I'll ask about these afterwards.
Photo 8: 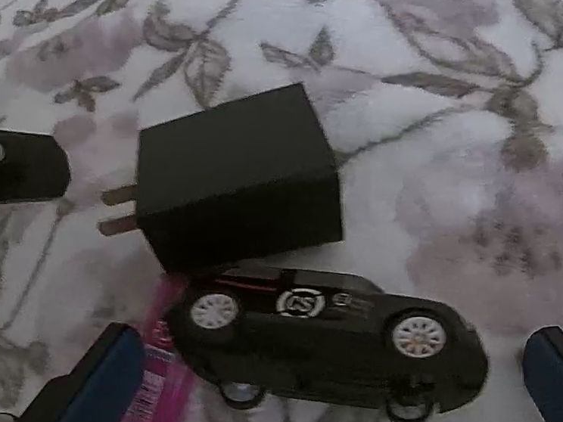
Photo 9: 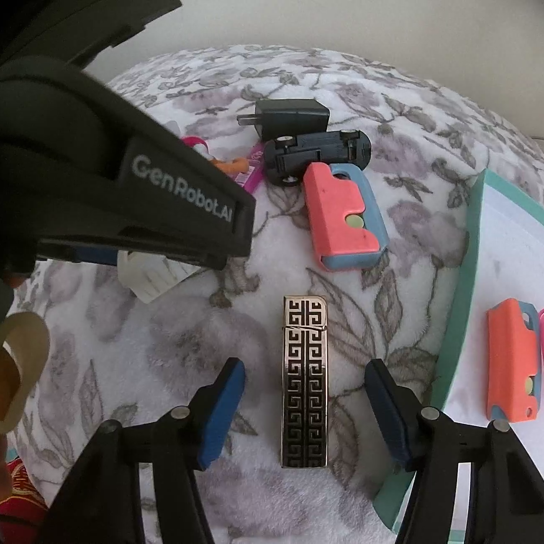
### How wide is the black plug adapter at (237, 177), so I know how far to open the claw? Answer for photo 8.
4.9 centimetres

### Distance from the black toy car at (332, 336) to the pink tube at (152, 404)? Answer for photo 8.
5.4 centimetres

